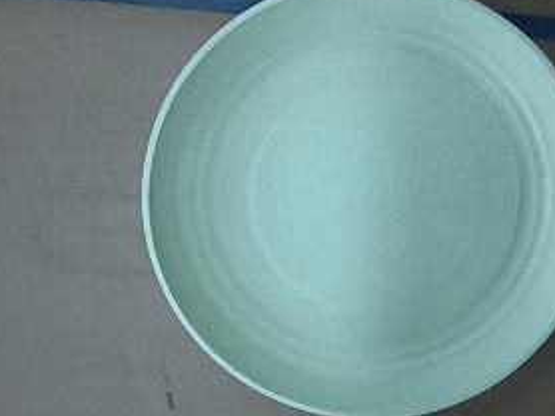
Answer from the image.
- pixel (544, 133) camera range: 40.3 centimeters
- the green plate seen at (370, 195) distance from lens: 42.6 centimeters
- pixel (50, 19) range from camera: 42.7 centimeters
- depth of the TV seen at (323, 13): not in this picture
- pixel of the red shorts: not found
